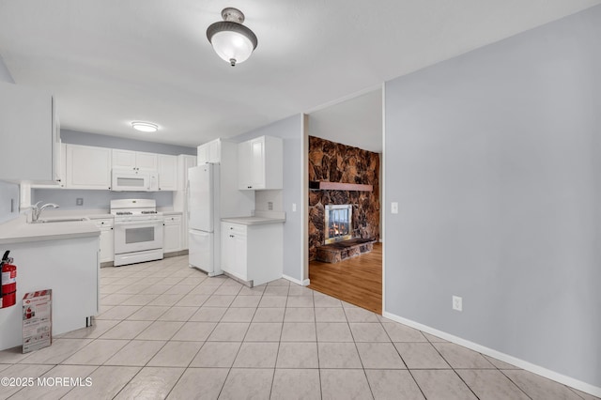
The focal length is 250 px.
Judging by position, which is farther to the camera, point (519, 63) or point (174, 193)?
point (174, 193)

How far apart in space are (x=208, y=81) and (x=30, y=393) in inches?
107

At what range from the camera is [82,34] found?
1.82 metres

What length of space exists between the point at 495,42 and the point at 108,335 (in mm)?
3980

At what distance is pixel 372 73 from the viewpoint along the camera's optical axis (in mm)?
2406

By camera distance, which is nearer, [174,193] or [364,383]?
[364,383]

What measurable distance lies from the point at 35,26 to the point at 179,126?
238 cm

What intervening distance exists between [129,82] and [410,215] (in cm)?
313

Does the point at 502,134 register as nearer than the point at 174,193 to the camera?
Yes

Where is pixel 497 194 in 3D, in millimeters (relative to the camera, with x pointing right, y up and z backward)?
(1497, 39, -1898)

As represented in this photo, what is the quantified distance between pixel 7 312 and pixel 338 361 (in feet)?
8.42

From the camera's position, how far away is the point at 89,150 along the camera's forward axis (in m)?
4.30

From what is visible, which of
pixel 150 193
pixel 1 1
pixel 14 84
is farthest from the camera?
pixel 150 193

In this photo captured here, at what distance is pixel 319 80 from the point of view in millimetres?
2547

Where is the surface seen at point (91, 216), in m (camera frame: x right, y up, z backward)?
(-3.45, -0.27, -4.12)

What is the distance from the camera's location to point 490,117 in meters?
1.93

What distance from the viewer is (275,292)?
3.21 m

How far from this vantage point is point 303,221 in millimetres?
3477

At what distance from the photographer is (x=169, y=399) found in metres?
1.50

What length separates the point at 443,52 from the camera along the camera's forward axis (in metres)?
2.04

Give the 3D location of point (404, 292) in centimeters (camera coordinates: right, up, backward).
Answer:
(101, -90, -242)

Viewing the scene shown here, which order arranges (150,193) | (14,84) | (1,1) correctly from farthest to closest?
(150,193), (14,84), (1,1)

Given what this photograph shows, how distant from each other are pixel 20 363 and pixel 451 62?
4081 millimetres
